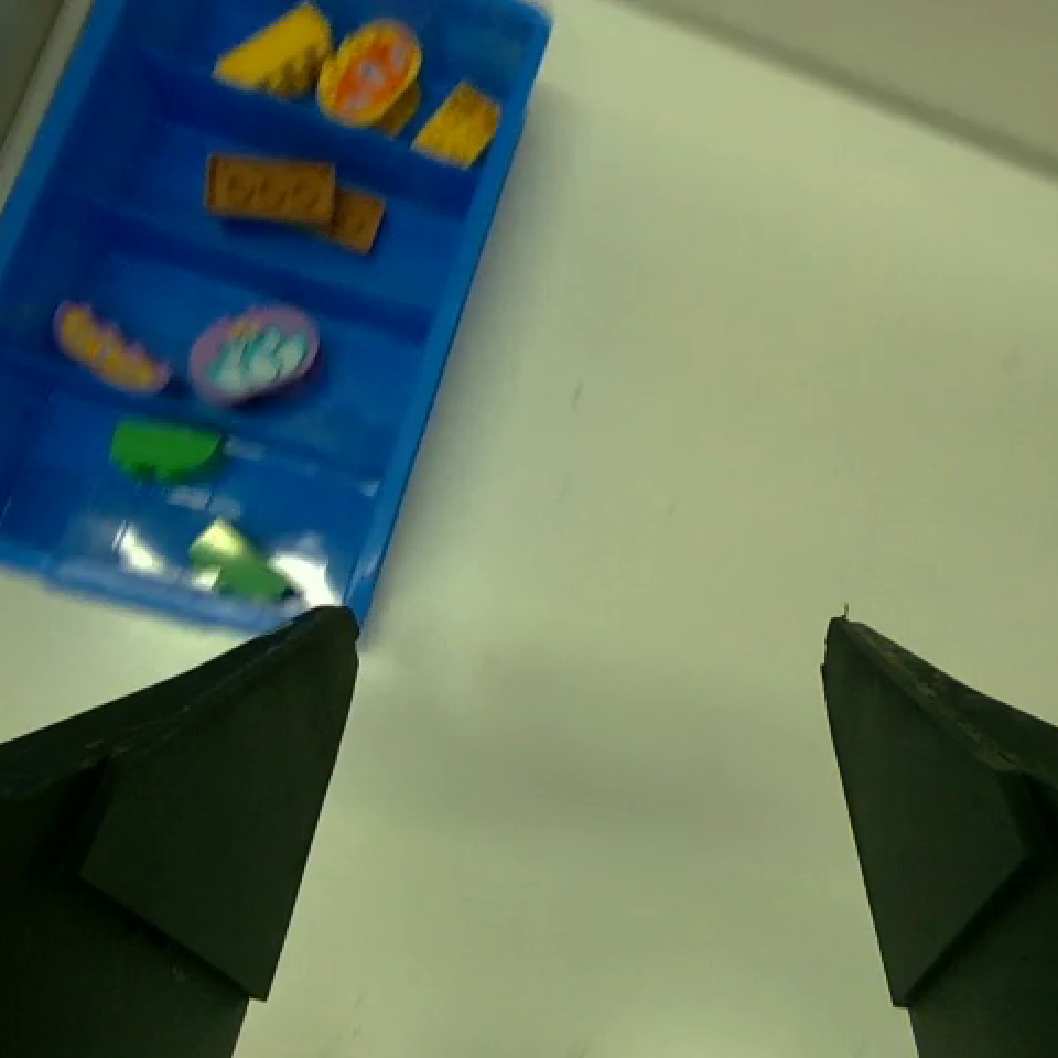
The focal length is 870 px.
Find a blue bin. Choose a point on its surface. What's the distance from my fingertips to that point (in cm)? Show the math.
Where the fingertips would meet: at (584, 634), depth ~ 14.9 cm
Blue bin: at (444, 307), depth ~ 40.9 cm
Forward = object depth - fingertip depth = 40.9 - 14.9 = 26.0 cm
Right of the fingertips ~ -7.7 cm
Down from the fingertips ~ -12.5 cm
Distance = sqrt(forward**2 + right**2 + down**2) = sqrt(26.0**2 + (-7.7)**2 + (-12.5)**2) = 29.9 cm
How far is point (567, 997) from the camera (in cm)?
45.8
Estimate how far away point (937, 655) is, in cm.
53.4
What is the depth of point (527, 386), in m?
0.500
